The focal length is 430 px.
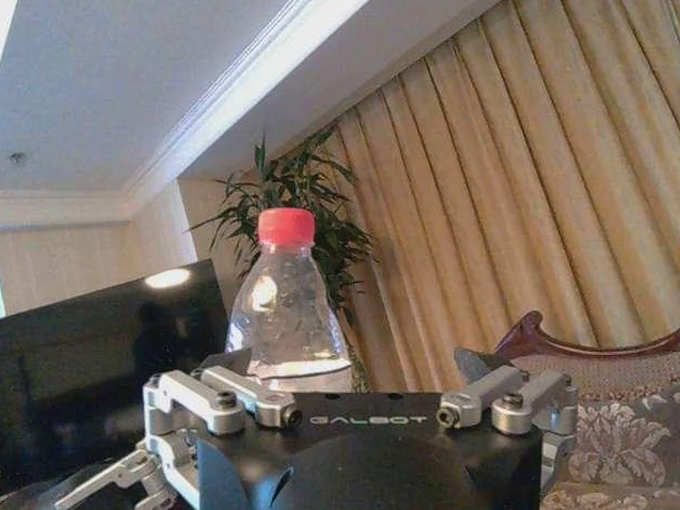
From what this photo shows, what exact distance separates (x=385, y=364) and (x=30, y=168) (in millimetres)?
2525

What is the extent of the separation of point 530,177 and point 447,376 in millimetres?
1211

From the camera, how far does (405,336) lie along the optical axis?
8.829ft

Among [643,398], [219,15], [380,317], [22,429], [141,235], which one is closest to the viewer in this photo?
[643,398]

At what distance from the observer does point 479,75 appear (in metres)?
2.23

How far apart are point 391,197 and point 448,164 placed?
1.359 ft

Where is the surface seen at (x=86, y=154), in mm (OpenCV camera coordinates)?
(-1570, -625, 2613)

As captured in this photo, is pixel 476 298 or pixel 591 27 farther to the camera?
pixel 476 298

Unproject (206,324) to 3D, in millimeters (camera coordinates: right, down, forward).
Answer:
(-772, 405, 2449)

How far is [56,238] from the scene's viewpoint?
292.2cm

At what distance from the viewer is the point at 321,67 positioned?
2083 mm

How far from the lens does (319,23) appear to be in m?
1.86

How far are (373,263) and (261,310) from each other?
8.481 ft

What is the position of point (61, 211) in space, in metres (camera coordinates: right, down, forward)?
(-1.960, -0.308, 2.961)

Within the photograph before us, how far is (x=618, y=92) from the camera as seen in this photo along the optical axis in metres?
1.84

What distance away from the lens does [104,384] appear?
2.25 meters

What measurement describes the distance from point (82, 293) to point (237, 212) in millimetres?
1505

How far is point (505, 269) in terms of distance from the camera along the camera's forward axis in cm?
225.0

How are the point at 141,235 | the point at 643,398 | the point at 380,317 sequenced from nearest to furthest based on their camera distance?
the point at 643,398, the point at 380,317, the point at 141,235

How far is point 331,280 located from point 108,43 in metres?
1.44

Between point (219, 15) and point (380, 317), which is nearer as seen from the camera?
point (219, 15)

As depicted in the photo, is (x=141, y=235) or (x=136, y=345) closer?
(x=136, y=345)

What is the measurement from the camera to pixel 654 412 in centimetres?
122.3
